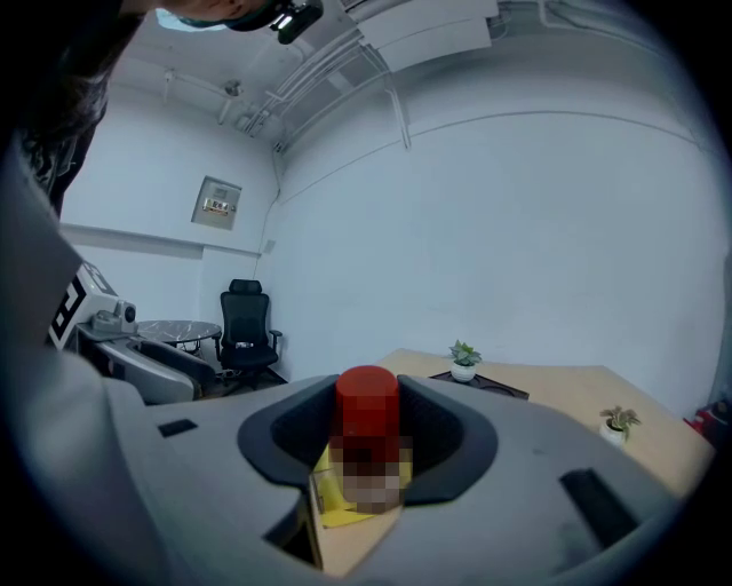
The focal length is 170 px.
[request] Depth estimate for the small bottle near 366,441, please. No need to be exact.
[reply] ~7 cm.
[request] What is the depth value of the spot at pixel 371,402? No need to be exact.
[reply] ~8 cm.
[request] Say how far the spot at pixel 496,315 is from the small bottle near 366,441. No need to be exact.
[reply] ~85 cm.
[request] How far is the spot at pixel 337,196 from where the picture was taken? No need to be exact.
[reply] ~132 cm.
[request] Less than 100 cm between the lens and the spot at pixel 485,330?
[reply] Yes.
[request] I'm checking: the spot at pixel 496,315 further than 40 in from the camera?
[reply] No.
